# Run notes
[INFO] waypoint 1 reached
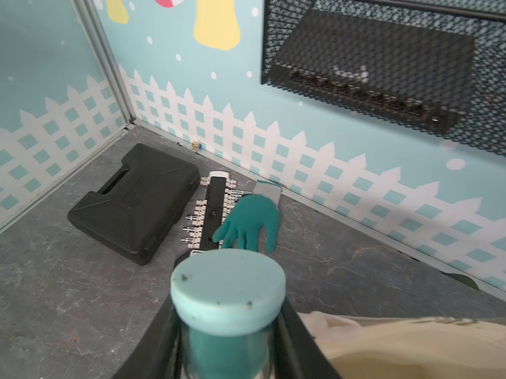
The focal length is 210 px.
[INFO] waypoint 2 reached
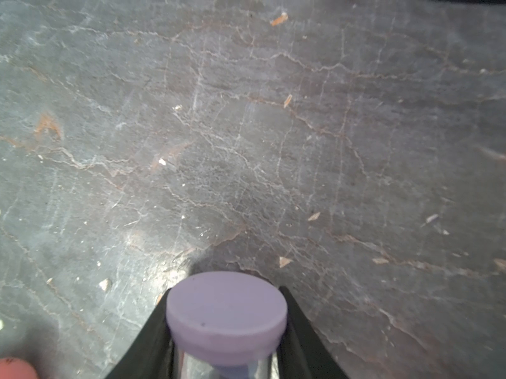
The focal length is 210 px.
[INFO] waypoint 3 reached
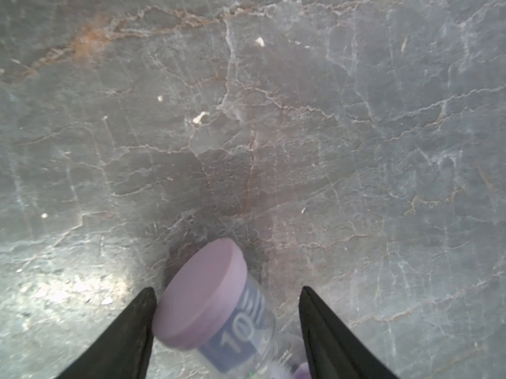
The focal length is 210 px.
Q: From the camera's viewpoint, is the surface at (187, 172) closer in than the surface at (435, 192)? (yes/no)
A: Yes
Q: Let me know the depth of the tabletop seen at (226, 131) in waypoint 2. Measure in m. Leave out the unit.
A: 0.105
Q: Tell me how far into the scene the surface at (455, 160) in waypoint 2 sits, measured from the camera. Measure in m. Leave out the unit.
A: 0.102
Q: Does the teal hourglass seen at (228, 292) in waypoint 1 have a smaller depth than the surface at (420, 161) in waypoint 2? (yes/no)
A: Yes
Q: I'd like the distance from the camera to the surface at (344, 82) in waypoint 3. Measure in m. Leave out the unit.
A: 0.121
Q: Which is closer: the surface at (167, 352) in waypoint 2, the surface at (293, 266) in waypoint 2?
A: surface at (167, 352) in waypoint 2
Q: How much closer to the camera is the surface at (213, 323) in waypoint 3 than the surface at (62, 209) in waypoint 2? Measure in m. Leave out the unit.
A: 0.032
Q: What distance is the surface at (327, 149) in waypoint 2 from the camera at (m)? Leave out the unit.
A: 0.104
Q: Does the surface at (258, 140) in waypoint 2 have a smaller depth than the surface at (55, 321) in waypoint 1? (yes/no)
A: Yes
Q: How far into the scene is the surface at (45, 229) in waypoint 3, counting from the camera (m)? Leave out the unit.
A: 0.084
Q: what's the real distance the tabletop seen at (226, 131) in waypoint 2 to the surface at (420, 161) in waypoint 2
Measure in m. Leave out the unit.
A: 0.088
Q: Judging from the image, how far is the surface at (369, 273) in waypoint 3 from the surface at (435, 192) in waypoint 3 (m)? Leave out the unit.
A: 0.064
